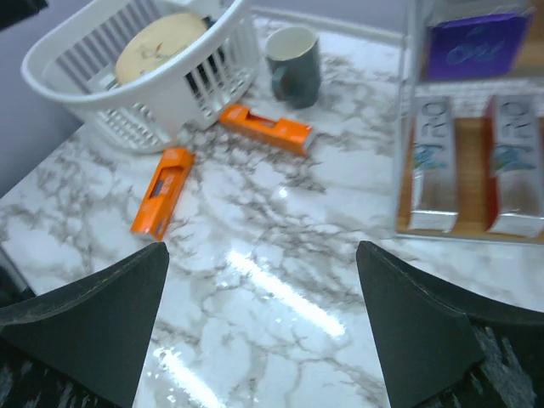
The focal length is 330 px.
fingertip-to-orange toothpaste box seen at (151,220) lateral offset (cm) ... left 17.2
lateral gap from the fingertips to the wooden board seen at (471,176) (cm) ... right 26.1
the orange toothpaste box seen at (151,220) offset from the fingertips along pointing direction (cm) ... 21.8
